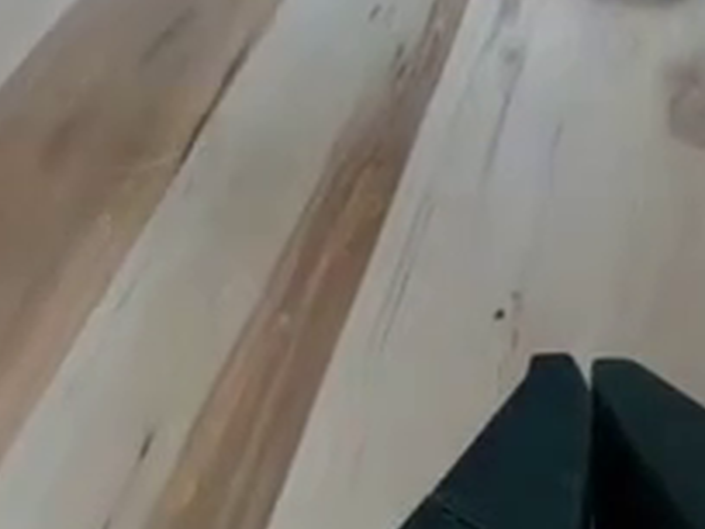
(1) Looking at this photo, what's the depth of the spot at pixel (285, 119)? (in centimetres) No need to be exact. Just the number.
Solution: 26
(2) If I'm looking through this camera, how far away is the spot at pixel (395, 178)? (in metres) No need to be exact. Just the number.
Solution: 0.25
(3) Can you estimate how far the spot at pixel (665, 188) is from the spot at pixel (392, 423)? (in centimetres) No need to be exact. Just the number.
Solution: 10
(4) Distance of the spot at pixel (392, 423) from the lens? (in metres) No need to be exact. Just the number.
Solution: 0.20
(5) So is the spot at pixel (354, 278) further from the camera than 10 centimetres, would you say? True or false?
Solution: true
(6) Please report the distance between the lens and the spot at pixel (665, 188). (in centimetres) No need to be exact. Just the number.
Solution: 26
